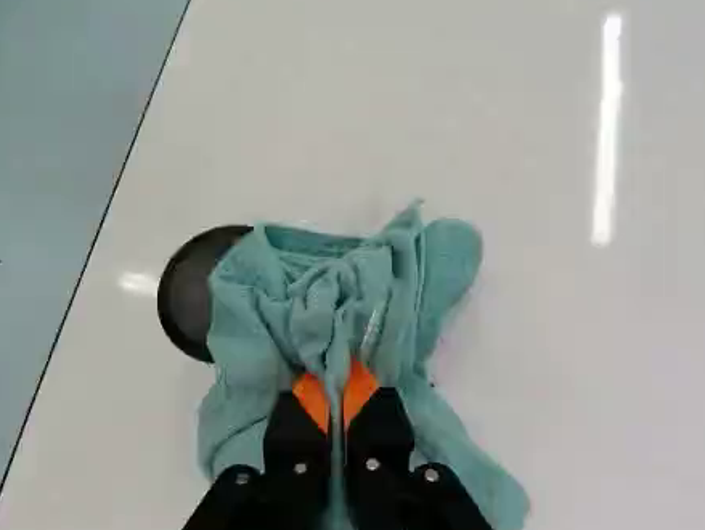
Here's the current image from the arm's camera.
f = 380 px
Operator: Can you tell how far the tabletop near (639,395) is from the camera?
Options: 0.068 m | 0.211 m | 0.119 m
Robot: 0.211 m
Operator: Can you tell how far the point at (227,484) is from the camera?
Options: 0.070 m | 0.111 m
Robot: 0.111 m
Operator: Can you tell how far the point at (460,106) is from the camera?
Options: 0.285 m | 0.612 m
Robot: 0.285 m
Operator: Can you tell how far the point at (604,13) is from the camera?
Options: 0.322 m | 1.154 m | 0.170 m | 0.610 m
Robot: 0.322 m
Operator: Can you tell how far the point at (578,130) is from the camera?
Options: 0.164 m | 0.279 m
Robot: 0.279 m
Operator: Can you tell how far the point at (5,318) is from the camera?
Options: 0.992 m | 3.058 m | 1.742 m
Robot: 0.992 m
